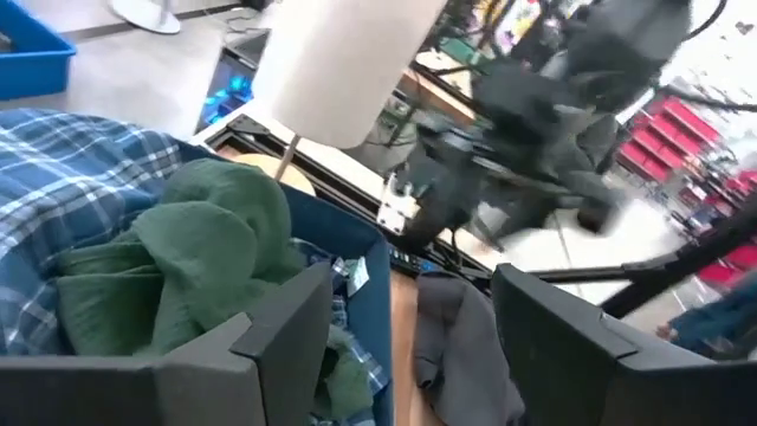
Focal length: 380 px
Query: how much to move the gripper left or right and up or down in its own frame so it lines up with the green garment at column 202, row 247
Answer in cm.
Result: 13.5 to the left, 5.6 down
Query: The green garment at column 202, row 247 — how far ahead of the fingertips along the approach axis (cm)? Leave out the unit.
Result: 14.5
